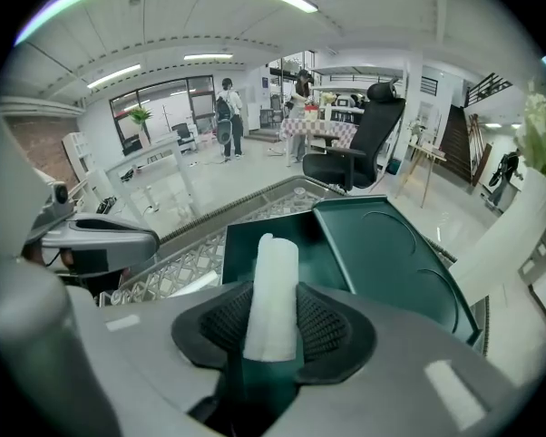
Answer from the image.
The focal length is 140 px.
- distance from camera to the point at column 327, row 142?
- 1110 mm
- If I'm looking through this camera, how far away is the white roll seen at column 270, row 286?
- 90 mm
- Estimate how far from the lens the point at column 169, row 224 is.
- 1287 mm
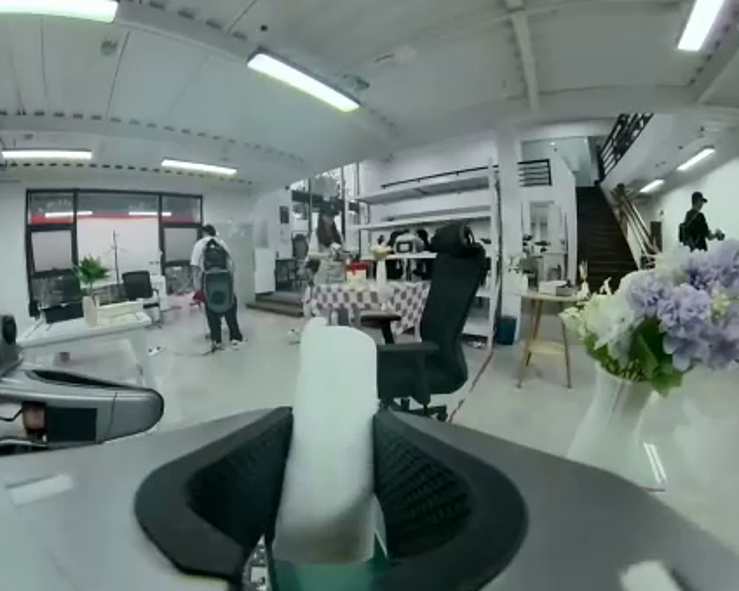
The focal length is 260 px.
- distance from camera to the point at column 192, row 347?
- 2685 mm
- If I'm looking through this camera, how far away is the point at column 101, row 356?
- 930 mm
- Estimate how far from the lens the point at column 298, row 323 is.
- 3899 mm
